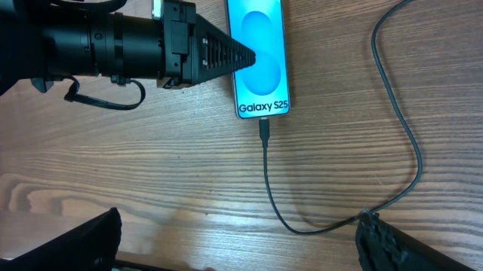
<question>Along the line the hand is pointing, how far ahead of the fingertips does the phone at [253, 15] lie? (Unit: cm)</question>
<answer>about 24.1 cm</answer>
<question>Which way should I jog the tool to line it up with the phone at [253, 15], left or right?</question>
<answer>right</answer>
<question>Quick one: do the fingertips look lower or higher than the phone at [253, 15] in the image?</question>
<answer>lower</answer>
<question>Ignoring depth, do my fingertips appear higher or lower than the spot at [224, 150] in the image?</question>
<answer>lower</answer>
